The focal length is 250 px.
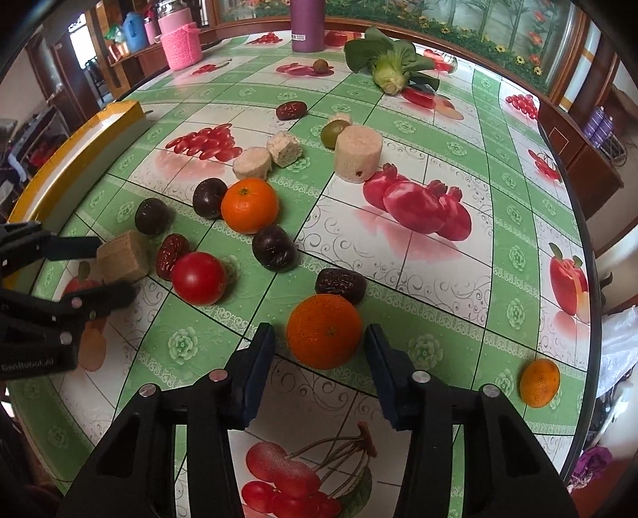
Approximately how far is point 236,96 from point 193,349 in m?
0.280

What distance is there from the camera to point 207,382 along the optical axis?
0.069m

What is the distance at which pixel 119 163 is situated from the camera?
7.51 inches

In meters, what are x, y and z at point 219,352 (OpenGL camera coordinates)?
(-0.053, -0.047, -0.119)

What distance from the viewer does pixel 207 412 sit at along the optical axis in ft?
0.184

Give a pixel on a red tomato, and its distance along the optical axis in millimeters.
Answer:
(199,278), 112 millimeters

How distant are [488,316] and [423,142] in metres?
0.166

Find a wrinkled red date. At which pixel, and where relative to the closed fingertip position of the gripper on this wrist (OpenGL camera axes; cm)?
[171, 255], offset (-8.5, 4.3, 0.5)

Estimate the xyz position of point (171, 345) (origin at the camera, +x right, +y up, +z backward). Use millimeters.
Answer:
(-84, -46, -119)

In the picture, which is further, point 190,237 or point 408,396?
point 190,237

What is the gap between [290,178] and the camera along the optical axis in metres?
0.170

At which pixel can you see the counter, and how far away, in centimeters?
(438, 279), 13.9 centimeters

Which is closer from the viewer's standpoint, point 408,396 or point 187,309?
point 408,396

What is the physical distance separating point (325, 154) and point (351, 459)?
207mm

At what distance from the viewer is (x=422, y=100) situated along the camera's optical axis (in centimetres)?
24.3

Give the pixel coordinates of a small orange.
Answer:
(539,382)

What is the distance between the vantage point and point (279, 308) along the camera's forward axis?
131 mm

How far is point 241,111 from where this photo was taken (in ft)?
0.708

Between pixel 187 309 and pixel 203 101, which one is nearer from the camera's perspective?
pixel 187 309

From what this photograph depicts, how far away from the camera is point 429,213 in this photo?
160 mm

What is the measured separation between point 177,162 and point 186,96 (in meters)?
0.172
